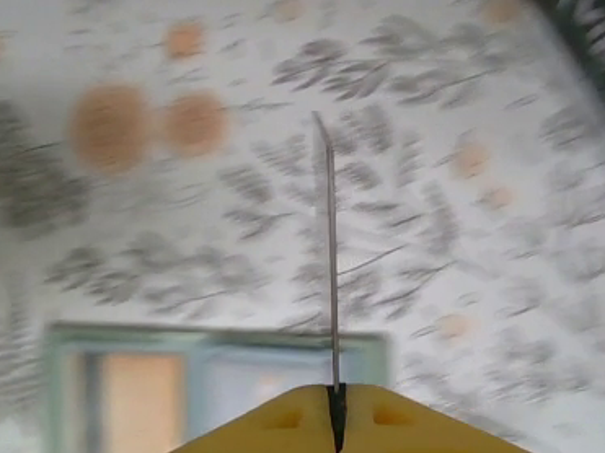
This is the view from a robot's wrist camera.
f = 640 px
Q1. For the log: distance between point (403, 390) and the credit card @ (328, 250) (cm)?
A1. around 6.5cm

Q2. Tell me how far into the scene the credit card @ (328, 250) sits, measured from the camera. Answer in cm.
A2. around 26.9cm

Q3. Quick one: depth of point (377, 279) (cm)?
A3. around 26.4cm

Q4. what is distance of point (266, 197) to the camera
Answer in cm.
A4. around 27.5cm

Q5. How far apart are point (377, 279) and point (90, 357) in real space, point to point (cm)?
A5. around 13.6cm

